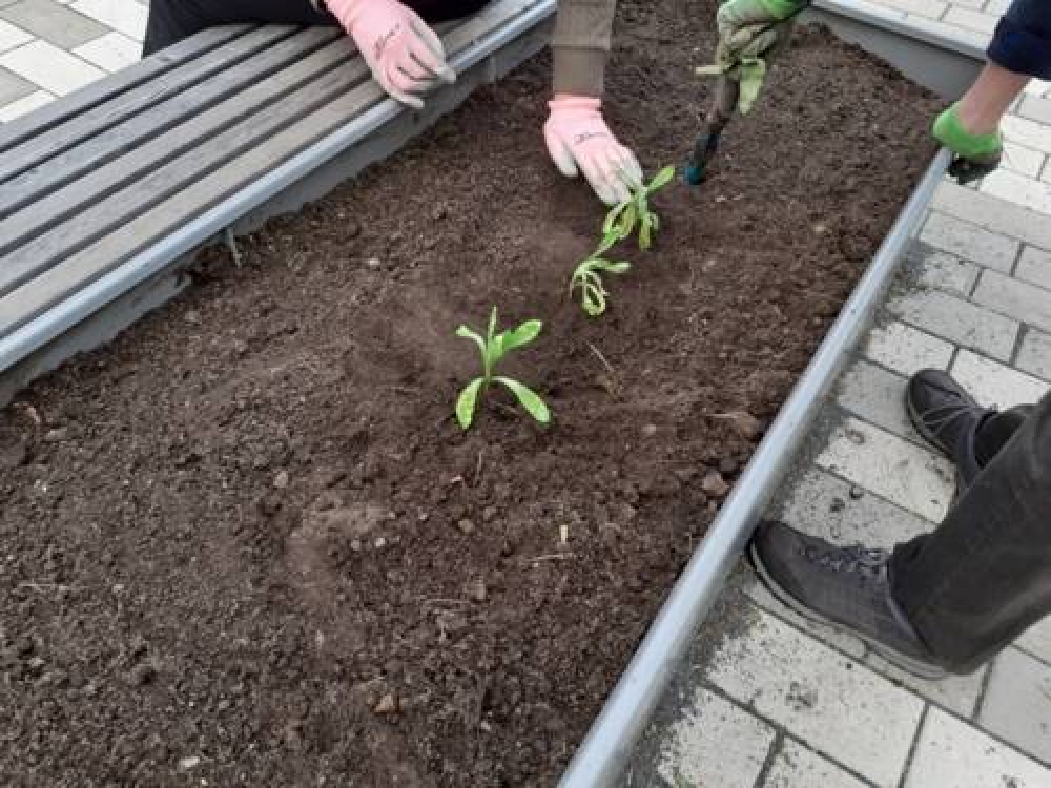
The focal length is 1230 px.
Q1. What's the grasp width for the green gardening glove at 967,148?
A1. Approximately 0.3 ft.

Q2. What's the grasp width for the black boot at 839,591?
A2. Approximately 0.3 ft.

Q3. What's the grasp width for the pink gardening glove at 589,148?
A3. Approximately 0.3 ft.

